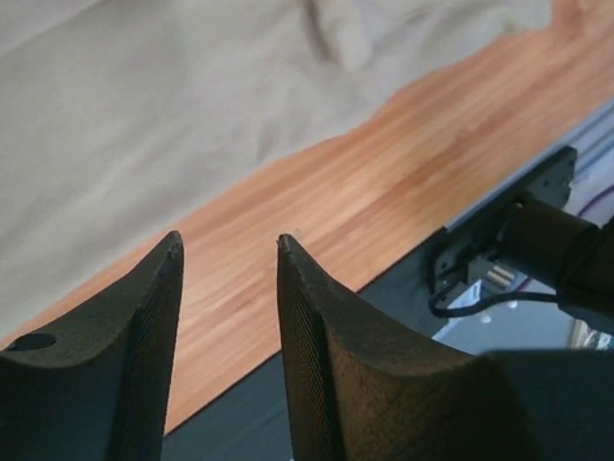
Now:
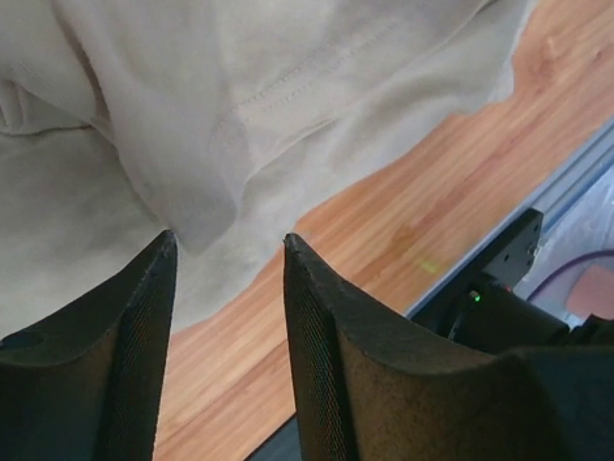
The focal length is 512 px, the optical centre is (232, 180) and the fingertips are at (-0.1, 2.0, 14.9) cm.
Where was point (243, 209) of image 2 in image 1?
[370, 60]
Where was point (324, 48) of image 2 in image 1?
out of view
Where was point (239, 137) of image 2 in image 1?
[371, 8]
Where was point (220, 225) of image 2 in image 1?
[353, 63]
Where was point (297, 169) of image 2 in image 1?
[400, 45]
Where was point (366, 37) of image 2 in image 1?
out of view
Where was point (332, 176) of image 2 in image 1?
[420, 60]
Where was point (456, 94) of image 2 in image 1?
[507, 6]
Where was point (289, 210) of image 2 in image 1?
[391, 73]
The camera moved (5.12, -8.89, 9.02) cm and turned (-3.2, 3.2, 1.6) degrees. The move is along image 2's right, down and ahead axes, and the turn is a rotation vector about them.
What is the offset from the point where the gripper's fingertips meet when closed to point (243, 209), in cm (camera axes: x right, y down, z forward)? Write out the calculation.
Same point in image 1: (370, 60)
Lens distortion: small
With the camera's turn undone = (370, 60) rotated by (3.2, -3.2, -1.6) degrees = (338, 28)
Disparity in y = 28 - 209 = -181 px
Pixels from centre = 28 - 180 = -152 px
Depth = (focal length * move down - pixels from centre * move ahead) / disparity = (512 * (-8.89) - (-152) * 9.02) / (-181) = (-4551.68 - (-1371.04)) / (-181) = -3180.64 / (-181) = 17.6 cm
Right of the camera = (x - centre x) * depth / focal length = (243 - 232) * 17.6 / 512 = 0.4 cm
Down from the camera = (y - centre y) * depth / focal length = (209 - 180) * 17.6 / 512 = 1.0 cm
Offset = (right, down, depth) - fingertips = (0.4, 1.0, 17.6) - (-0.1, 2.0, 14.9) = (0.5, -1.0, 2.7) cm
Between the fingers? no
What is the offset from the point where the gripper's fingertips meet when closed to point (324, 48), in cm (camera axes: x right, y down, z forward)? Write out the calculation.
Same point in image 1: out of view, so can't triangulate
Depth ~ 17.2 cm
Right of the camera = (x - centre x) * depth / focal length = (324 - 232) * 17.2 / 512 = 3.1 cm
Down from the camera = (y - centre y) * depth / focal length = (48 - 180) * 17.2 / 512 = -4.4 cm
Offset = (right, down, depth) - fingertips = (3.1, -4.4, 17.2) - (-0.1, 2.0, 14.9) = (3.2, -6.4, 2.3) cm
Between the fingers? no
